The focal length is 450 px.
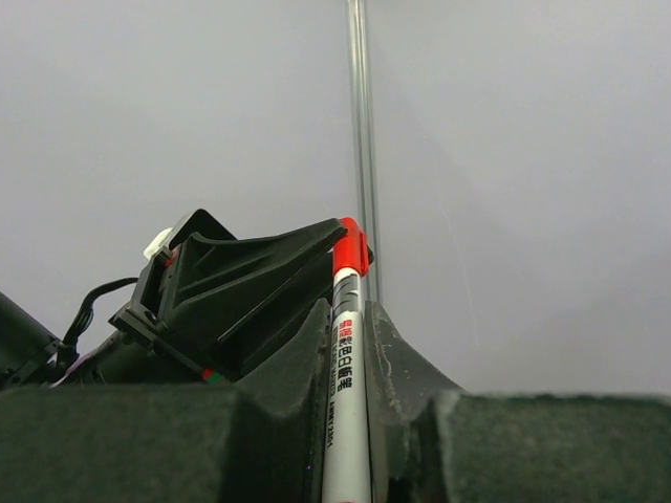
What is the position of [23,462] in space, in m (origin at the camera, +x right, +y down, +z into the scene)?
(-0.021, 0.014, 0.031)

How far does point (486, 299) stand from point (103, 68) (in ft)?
2.27

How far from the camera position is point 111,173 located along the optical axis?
60.8 centimetres

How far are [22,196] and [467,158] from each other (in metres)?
0.67

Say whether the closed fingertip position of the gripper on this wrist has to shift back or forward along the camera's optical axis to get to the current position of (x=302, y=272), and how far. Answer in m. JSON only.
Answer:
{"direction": "forward", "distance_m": 0.043}

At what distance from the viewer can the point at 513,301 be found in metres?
0.77

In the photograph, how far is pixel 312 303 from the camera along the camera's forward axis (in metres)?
0.20

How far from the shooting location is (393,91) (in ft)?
2.98

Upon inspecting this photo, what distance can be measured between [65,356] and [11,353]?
2.5 cm

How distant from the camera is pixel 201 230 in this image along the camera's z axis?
0.31m

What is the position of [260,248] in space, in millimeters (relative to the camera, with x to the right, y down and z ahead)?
(-36, -1, 219)

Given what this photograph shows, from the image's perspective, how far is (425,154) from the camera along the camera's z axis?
870 mm

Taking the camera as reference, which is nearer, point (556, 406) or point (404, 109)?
point (556, 406)

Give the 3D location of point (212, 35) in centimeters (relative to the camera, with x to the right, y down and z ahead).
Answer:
(-19.2, -33.9, 71.8)

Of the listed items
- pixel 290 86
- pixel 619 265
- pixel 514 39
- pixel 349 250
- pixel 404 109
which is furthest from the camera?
pixel 404 109

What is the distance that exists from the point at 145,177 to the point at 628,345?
0.74 m

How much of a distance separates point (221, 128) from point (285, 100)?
151mm

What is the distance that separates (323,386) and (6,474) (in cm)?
5.3

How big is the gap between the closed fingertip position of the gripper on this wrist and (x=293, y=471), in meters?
0.09

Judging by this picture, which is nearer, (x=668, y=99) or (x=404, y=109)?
(x=668, y=99)

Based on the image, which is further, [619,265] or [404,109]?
[404,109]

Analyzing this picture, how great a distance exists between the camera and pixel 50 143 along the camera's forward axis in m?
0.56

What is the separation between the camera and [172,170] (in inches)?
26.24

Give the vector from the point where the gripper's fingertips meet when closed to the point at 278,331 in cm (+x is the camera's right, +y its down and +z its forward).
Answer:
(-3.0, 1.6, 5.3)

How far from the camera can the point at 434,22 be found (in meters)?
0.83

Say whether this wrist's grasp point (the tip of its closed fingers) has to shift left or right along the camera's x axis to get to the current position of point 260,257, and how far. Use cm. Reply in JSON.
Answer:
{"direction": "left", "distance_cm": 3.9}

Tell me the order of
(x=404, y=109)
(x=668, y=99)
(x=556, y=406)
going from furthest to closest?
(x=404, y=109)
(x=668, y=99)
(x=556, y=406)
